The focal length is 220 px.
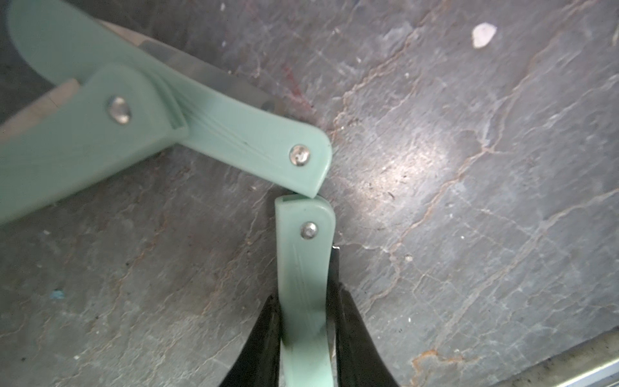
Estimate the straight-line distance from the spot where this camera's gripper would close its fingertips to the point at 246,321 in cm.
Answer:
3.0

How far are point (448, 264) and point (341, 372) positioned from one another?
60 mm

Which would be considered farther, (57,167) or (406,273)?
(406,273)

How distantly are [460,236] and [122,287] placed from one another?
142mm

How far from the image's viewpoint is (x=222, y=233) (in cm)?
8.6

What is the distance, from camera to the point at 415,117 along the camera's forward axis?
76mm

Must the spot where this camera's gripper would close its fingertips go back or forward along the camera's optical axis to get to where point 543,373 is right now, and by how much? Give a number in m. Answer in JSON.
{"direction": "forward", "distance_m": 0.017}

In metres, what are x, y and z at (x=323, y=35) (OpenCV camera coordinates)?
(0.005, -0.044, 0.069)

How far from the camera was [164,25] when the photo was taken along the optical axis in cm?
6.6

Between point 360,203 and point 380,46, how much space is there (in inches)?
1.98

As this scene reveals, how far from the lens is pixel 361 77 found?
0.237ft

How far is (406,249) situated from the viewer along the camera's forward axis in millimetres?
90

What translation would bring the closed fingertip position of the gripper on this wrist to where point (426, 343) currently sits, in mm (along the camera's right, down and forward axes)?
(57, 21, 9)

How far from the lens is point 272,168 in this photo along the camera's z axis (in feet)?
0.233

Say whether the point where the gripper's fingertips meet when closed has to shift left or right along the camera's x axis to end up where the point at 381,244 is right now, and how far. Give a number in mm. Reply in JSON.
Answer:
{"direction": "right", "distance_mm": 30}

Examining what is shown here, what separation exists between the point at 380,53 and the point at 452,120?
3.4 centimetres

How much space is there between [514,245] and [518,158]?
0.117 ft

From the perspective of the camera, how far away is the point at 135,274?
90mm

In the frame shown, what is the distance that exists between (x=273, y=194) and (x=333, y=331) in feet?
0.201

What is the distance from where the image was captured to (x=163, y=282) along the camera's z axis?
91 mm

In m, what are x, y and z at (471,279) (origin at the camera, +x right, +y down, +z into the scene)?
(0.071, 0.039, 0.095)

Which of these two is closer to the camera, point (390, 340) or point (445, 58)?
point (445, 58)

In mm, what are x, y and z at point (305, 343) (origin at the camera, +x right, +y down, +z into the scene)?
(-2, 60, 88)

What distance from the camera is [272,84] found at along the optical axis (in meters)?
0.072
